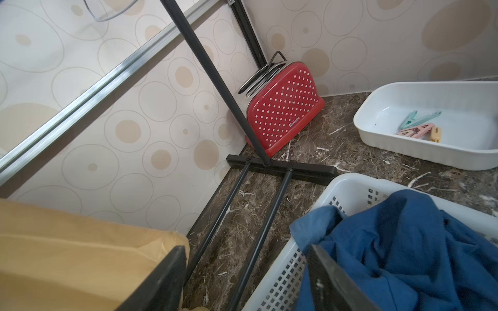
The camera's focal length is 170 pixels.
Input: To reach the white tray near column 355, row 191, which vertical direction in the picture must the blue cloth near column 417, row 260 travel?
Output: up
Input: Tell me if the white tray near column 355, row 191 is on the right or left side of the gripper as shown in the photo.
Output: right
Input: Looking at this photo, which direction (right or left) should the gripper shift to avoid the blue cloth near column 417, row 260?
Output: left
